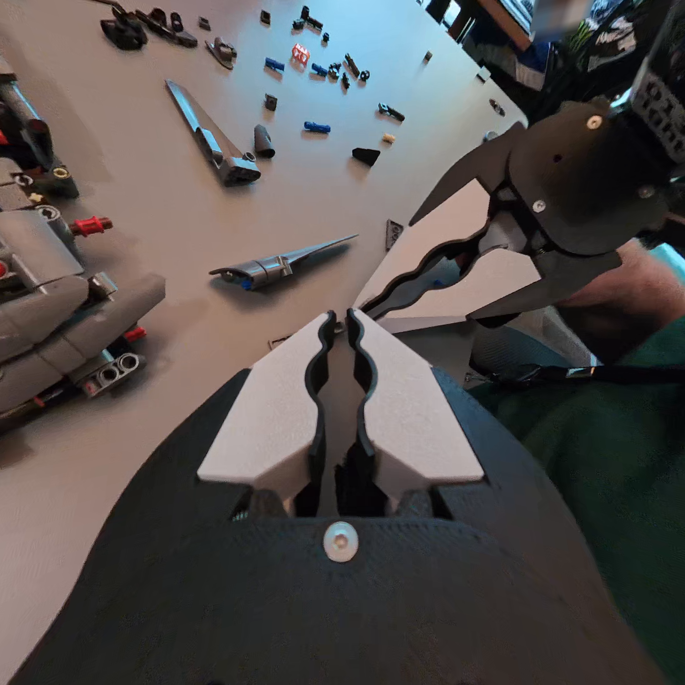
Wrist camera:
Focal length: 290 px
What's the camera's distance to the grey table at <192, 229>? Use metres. 0.165 m
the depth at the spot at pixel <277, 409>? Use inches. 3.1 in
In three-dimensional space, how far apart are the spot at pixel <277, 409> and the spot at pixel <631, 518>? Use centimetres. 16.3 cm
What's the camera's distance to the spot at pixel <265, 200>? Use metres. 0.195 m
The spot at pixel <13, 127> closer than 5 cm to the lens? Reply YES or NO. NO
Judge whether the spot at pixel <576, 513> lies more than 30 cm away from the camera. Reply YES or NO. NO
